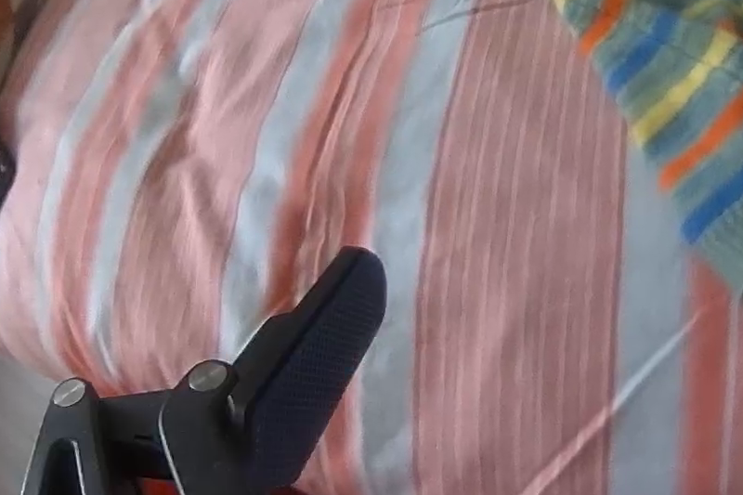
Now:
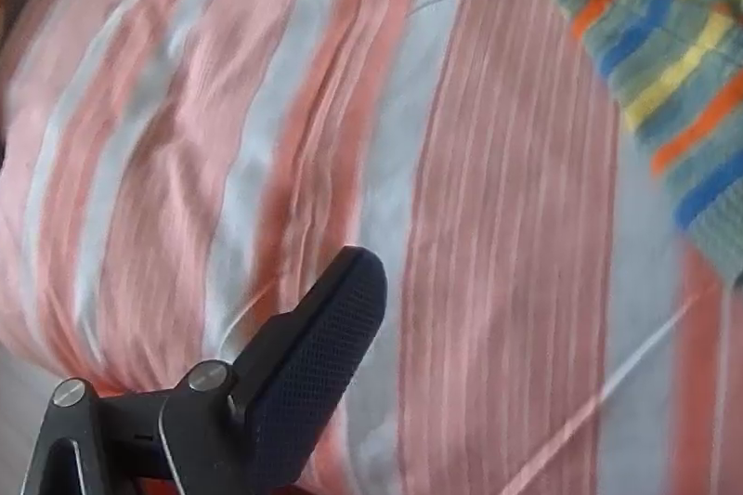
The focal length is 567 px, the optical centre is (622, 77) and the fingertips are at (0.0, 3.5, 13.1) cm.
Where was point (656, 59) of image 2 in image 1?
[663, 76]
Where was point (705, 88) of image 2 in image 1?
[712, 104]
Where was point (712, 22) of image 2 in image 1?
[718, 39]
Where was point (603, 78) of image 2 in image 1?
[611, 95]
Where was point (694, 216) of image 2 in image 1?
[702, 230]
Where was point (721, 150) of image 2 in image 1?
[728, 165]
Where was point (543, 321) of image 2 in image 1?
[555, 334]
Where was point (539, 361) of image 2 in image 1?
[551, 373]
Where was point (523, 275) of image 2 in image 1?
[535, 289]
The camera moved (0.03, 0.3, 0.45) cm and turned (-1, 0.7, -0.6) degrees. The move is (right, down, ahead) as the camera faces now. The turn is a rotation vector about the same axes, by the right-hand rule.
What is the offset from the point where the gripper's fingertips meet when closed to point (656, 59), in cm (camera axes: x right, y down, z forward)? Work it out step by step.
In image 1: (663, 76)
Lens distortion: small
Corrected for the turn = (663, 76) rotated by (1, -0.7, 0.6) degrees = (656, 67)
Shift in y = 67 − 59 = 8 px, too small to triangulate
Depth ≈ 23.5 cm
Right of the camera = (x − centre x) × depth / focal length = (656 − 622) × 23.5 / 567 = 1.4 cm
Down from the camera = (y − centre y) × depth / focal length = (59 − 77) × 23.5 / 567 = -0.7 cm
From the fingertips = (right, down, depth) − fingertips = (1.4, -0.7, 23.5) − (0.0, 3.5, 13.1) = (1.4, -4.2, 10.4) cm
Would closing now pinch that exact spot? no
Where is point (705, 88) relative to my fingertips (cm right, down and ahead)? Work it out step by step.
In image 1: (712, 104)
Lens distortion: small
Corrected for the turn = (712, 104) rotated by (1, -0.7, 0.6) degrees = (705, 95)
Shift in y = 95 − 88 = 7 px, too small to triangulate
Depth ≈ 22.0 cm
Right of the camera = (x − centre x) × depth / focal length = (705 − 622) × 22.0 / 567 = 3.2 cm
Down from the camera = (y − centre y) × depth / focal length = (88 − 77) × 22.0 / 567 = 0.4 cm
From the fingertips = (right, down, depth) − fingertips = (3.2, 0.4, 22.0) − (0.0, 3.5, 13.1) = (3.2, -3.1, 8.9) cm
Would closing now pinch that exact spot? no
